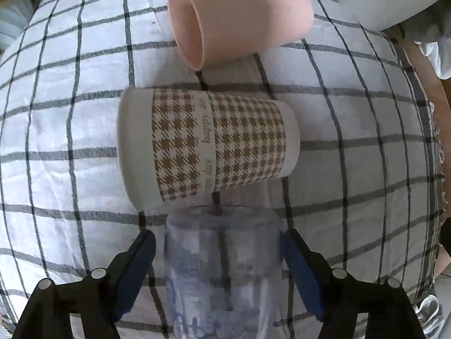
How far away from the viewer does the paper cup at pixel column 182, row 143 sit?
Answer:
around 9.0 cm
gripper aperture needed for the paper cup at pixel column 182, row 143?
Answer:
around 5.4 cm
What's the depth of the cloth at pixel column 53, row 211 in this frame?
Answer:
around 14.2 cm
